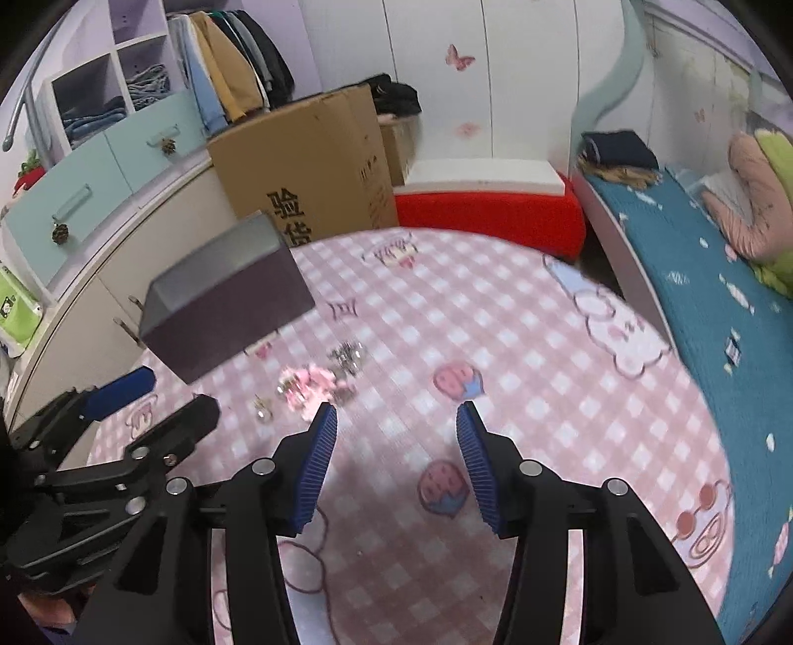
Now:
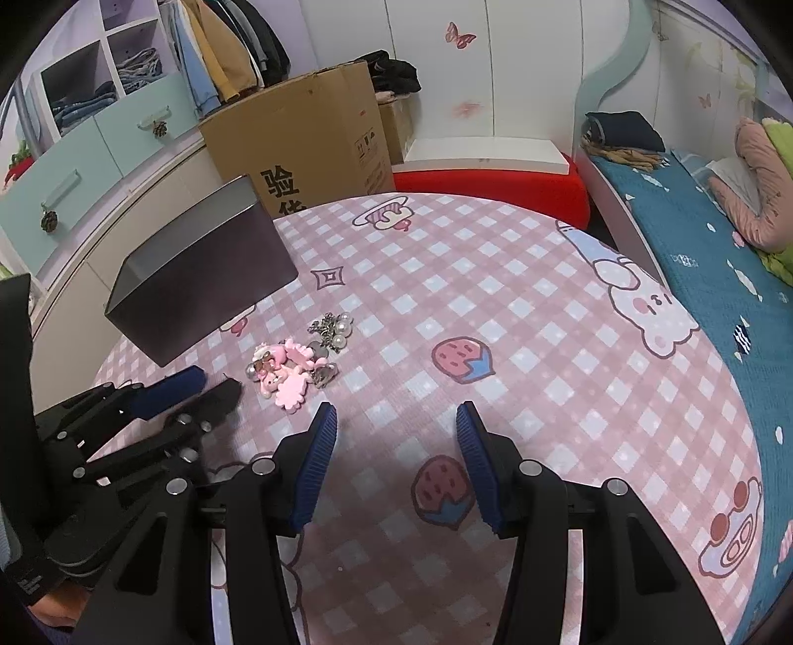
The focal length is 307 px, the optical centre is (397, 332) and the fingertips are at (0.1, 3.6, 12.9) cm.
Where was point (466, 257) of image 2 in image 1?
[462, 293]
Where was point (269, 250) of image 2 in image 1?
[291, 283]
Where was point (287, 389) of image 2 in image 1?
[313, 406]
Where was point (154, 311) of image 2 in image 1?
[183, 334]
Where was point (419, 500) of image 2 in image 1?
[423, 495]
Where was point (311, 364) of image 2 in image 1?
[333, 386]
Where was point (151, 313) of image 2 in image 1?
[180, 336]
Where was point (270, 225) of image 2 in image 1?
[291, 261]
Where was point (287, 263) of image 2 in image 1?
[306, 295]
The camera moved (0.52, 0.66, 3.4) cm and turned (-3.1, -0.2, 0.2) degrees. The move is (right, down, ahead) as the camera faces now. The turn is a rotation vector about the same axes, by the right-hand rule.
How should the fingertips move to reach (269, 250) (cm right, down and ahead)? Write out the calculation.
In image 1: (291, 283)
Lens distortion: too large to triangulate
Depth by eye ≈ 19.0 cm
Right of the camera ≈ -8.7 cm
Down from the camera ≈ -5.6 cm
Offset = (right, down, depth) - fingertips = (-8.7, -5.6, 19.0) - (0.1, 3.6, 12.9) = (-8.8, -9.2, 6.1) cm
Would closing now pinch that exact spot? no
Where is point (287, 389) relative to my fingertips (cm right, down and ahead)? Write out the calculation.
In image 1: (313, 406)
Lens distortion: small
Corrected for the turn = (313, 406) rotated by (3.1, 0.2, -0.2) degrees = (315, 389)
Shift in x = 315 - 287 = 28 px
Pixels from centre = 315 - 397 = -82 px
Depth = (focal length × move right - pixels from centre × move ahead) / shift = (307 × 0.52 - (-82) × 3.4) / 28 = (159.64 - (-278.8)) / 28 = 438.44 / 28 = 15.7 cm
Right of the camera ≈ -6.0 cm
Down from the camera ≈ 3.1 cm
Offset = (right, down, depth) - fingertips = (-6.0, 3.1, 15.7) - (0.1, 3.6, 12.9) = (-6.1, -0.5, 2.8) cm
Would closing now pinch that exact spot? no
